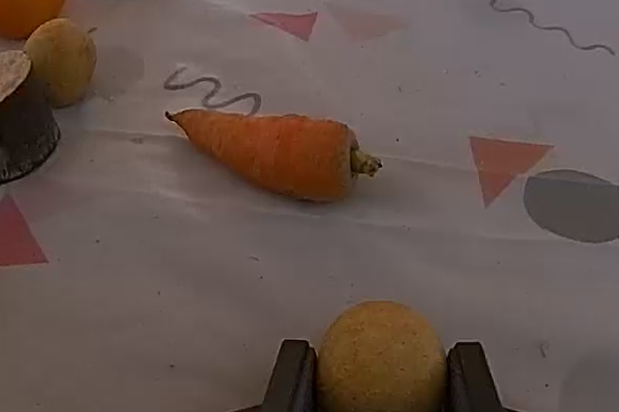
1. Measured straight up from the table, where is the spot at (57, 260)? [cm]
0.0
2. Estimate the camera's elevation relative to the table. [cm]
11.4
